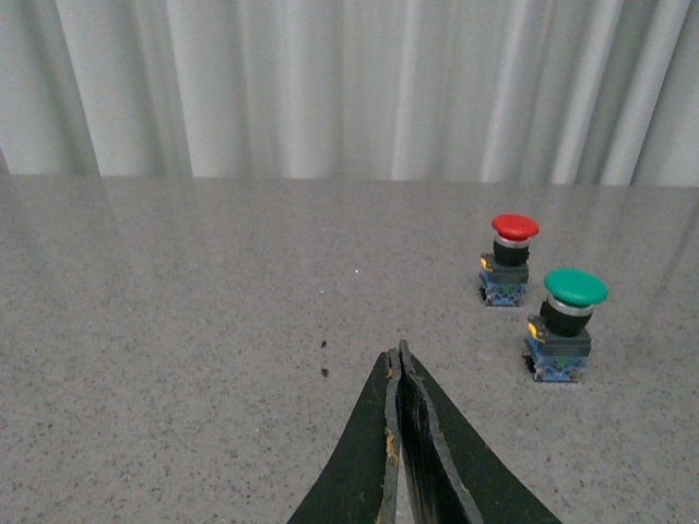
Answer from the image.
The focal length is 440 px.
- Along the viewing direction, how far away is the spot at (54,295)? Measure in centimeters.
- 39.8 cm
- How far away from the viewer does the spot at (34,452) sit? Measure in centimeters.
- 25.4 cm
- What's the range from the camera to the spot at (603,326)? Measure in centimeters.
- 36.2 cm
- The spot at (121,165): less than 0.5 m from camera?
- no
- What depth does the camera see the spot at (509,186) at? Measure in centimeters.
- 66.7 cm
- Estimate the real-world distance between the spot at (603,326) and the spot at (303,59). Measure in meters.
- 0.497 m
